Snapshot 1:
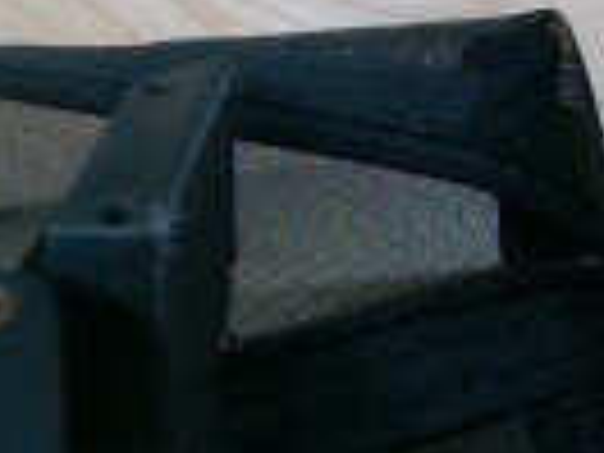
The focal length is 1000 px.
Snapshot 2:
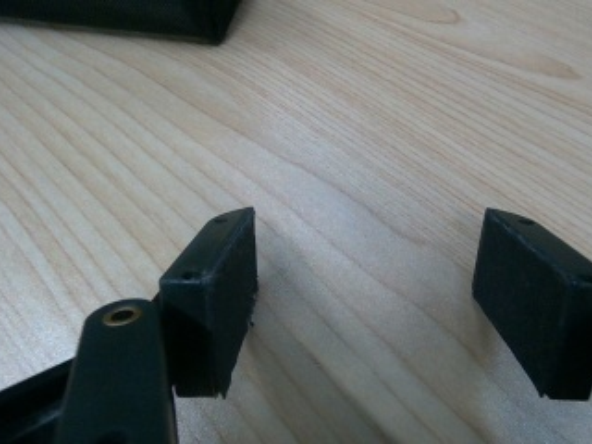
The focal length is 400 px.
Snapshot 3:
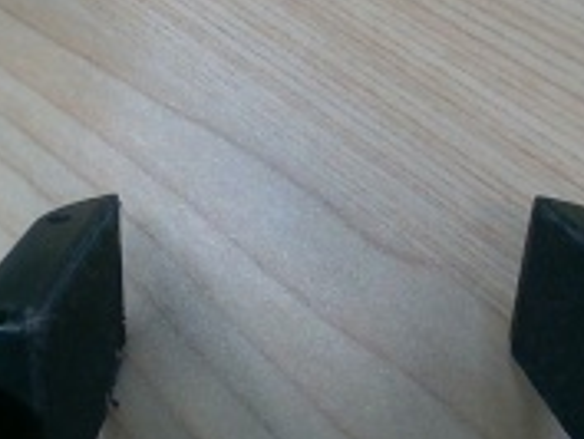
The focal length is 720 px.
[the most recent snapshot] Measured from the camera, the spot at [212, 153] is 123 mm away.
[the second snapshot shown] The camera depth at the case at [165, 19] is 156 mm.
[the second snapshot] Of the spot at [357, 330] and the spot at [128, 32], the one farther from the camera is the spot at [128, 32].
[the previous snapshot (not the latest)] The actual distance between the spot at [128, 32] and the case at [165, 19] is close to 22 mm.
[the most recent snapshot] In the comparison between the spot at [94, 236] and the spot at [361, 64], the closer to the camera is the spot at [94, 236].
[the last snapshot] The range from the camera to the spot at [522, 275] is 93 mm.
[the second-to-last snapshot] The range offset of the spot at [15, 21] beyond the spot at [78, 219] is 53 mm.
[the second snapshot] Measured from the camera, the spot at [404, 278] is 106 mm away.
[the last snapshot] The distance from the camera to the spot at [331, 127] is 127 mm.
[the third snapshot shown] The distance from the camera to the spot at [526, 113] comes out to 130 mm.
